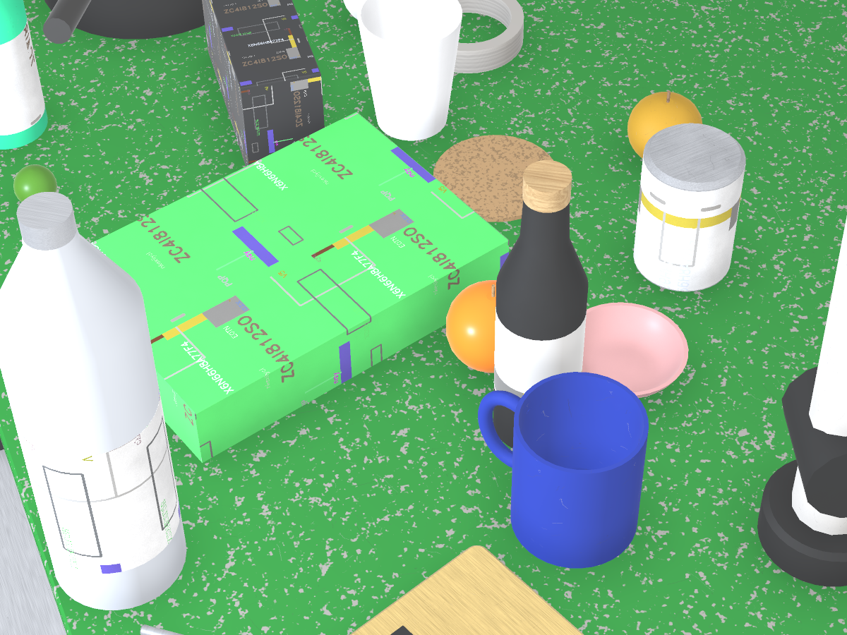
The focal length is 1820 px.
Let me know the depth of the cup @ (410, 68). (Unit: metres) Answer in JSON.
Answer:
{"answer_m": 1.44}
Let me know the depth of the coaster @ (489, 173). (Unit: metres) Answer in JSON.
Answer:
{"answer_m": 1.47}
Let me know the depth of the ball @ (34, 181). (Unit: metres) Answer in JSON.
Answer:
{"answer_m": 1.43}
